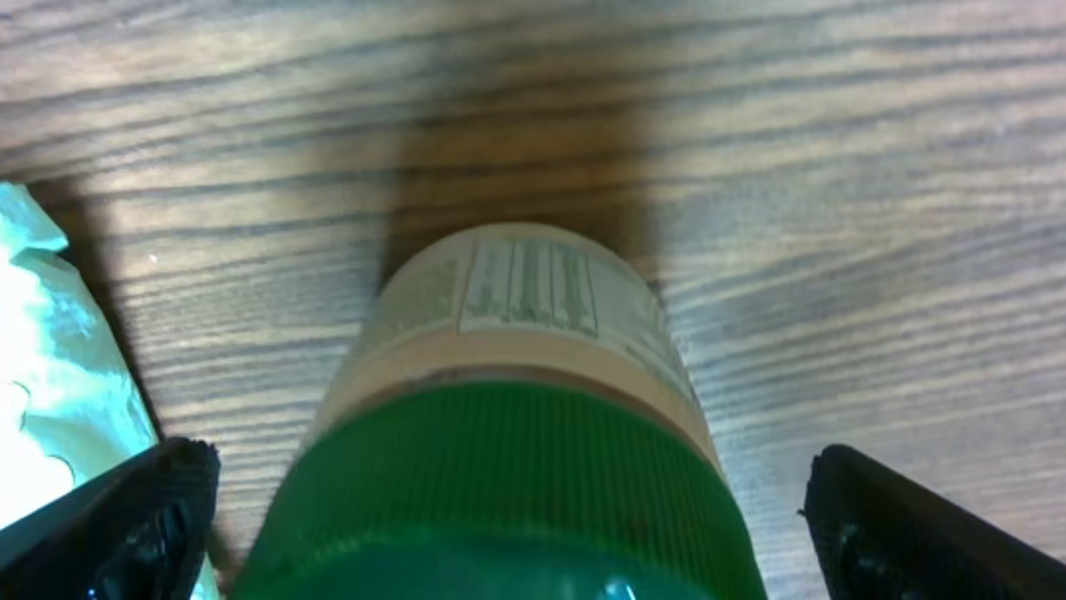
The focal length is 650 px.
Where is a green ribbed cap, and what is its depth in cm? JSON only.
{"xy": [509, 461], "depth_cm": 6.5}
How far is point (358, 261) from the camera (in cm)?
14.0
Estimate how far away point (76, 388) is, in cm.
13.4
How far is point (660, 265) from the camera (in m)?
0.138
